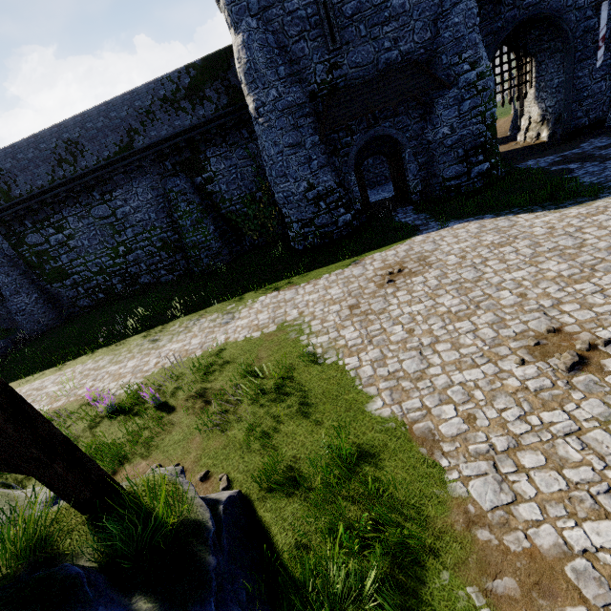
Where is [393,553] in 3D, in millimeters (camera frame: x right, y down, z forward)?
(1172, 3288, 4055)

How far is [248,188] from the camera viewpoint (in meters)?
19.3

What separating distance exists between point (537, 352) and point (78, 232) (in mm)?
24450

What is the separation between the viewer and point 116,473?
7.06 meters

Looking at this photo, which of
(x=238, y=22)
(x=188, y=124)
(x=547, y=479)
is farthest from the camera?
(x=188, y=124)

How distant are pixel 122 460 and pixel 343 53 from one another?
1773 centimetres

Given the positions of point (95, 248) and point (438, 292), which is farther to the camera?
point (95, 248)

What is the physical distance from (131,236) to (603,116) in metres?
30.8

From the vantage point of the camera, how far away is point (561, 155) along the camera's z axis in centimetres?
1603

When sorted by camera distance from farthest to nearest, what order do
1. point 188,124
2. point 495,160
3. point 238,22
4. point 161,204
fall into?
1. point 161,204
2. point 188,124
3. point 495,160
4. point 238,22

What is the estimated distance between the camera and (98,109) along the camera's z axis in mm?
16500

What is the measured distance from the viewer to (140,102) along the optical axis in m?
16.5

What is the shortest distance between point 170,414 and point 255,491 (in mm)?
3851

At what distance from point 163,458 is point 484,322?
798cm

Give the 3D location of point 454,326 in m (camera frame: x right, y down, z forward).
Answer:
(3.57, 0.49, 7.30)

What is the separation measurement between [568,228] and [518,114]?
1877cm

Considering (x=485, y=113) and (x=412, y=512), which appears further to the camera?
(x=485, y=113)

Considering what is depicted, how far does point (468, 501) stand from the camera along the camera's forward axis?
4.26 metres

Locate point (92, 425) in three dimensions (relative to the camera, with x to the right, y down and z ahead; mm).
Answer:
(-6324, 3551, 9055)

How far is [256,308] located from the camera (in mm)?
12023

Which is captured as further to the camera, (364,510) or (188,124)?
(188,124)

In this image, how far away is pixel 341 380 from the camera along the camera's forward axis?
7082 millimetres

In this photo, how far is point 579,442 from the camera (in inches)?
173
